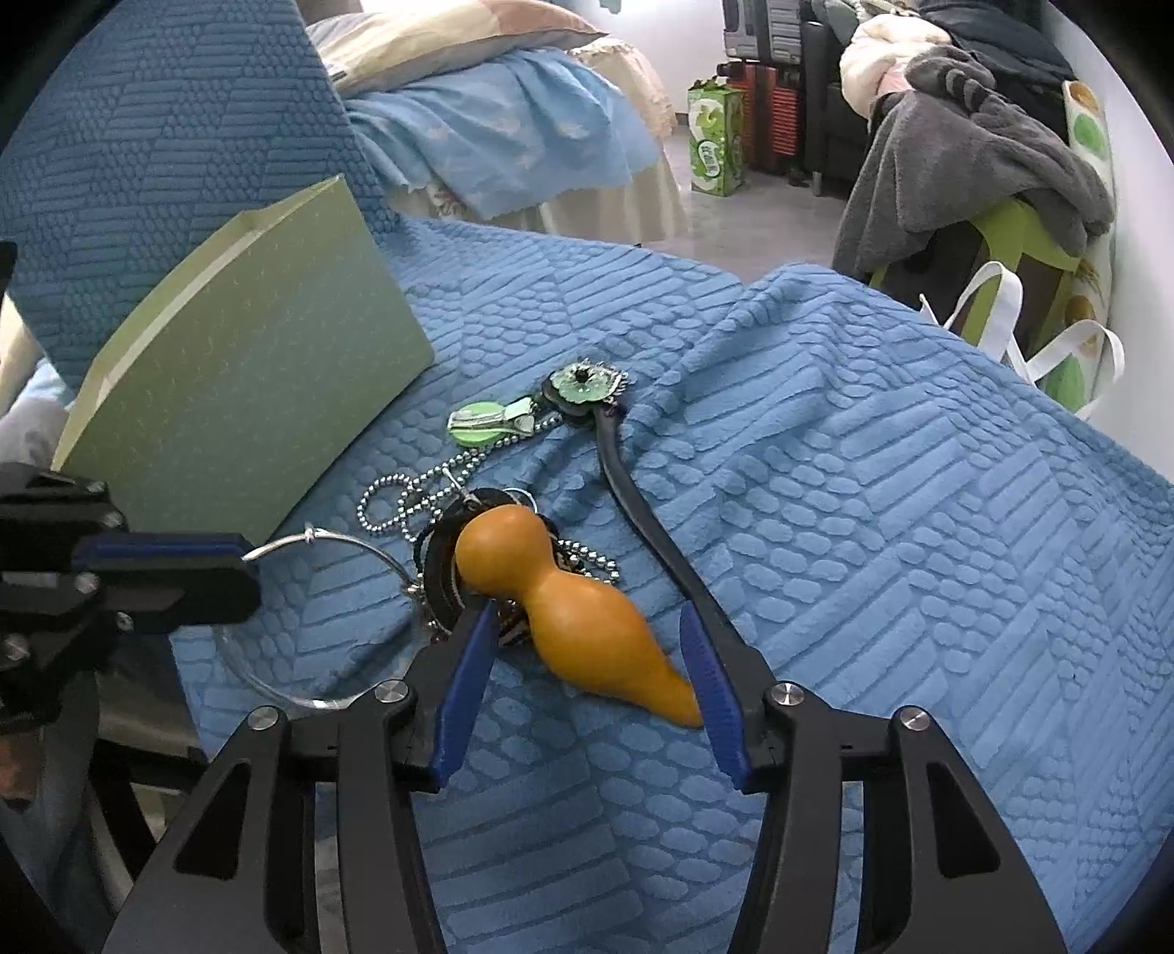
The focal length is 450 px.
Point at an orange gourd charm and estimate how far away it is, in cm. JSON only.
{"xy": [588, 634], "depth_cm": 10.6}
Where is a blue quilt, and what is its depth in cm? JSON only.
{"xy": [894, 514], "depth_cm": 13.9}
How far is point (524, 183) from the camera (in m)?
0.475
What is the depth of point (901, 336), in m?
0.178
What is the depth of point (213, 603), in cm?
8.1
